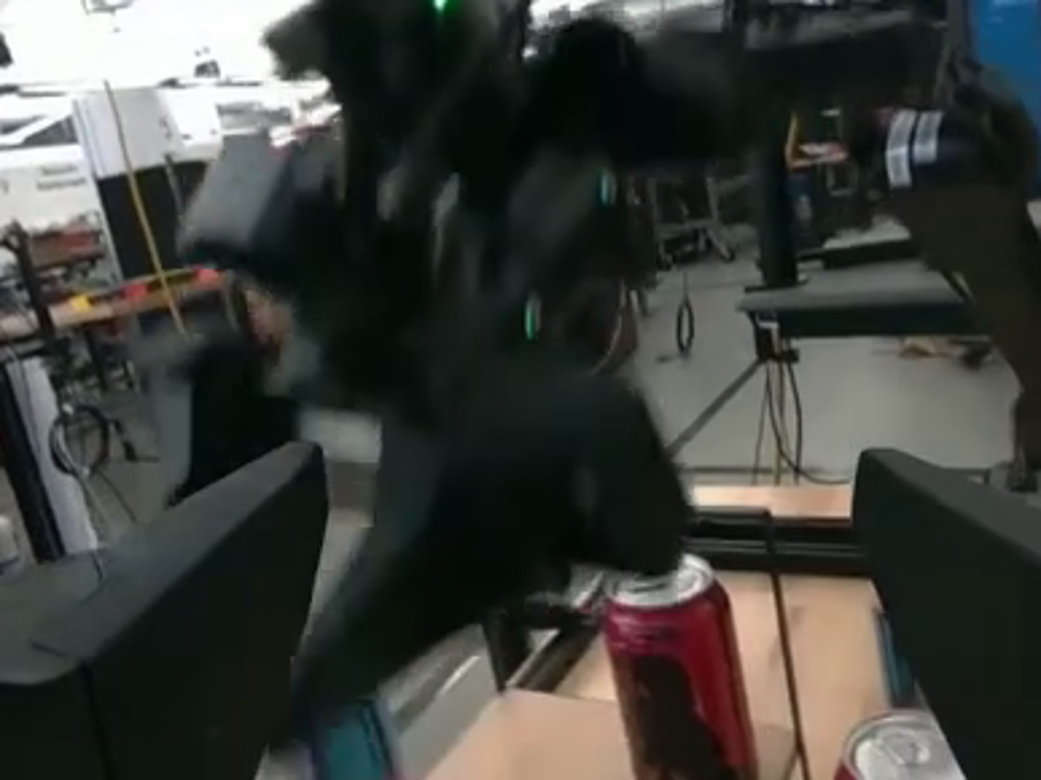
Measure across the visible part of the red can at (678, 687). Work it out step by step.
Real size ~ 6.1 cm
Edges: (620, 698), (741, 676)
Size in the image = sqrt((741 - 620)**2 + (698 - 676)**2) = 123 px
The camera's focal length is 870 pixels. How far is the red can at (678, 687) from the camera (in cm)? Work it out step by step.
Depth = focal length * real size / size in the image = 870 * 6.1 / 123 = 43.1 cm
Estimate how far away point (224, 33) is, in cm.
520.1
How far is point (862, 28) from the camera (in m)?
0.394
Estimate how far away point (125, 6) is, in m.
4.983
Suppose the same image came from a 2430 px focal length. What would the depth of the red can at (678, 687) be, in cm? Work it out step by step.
Depth = focal length * real size / size in the image = 2430 * 6.1 / 123 = 120.5 cm
